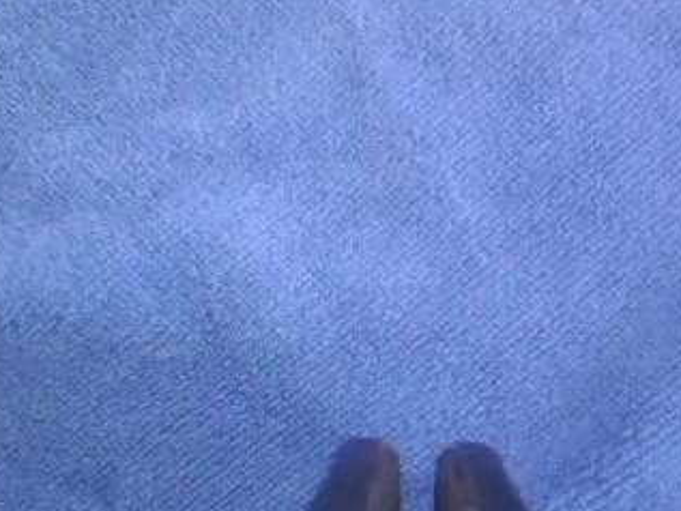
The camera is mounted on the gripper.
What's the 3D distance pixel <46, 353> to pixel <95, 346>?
It's about 0.009 m.
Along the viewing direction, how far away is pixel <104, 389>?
0.179 m.
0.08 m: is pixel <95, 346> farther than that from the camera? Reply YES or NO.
YES
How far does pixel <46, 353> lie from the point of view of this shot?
It's roughly 0.182 m from the lens.
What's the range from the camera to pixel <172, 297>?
0.175 m from the camera.
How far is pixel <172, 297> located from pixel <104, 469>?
Just about 0.031 m.
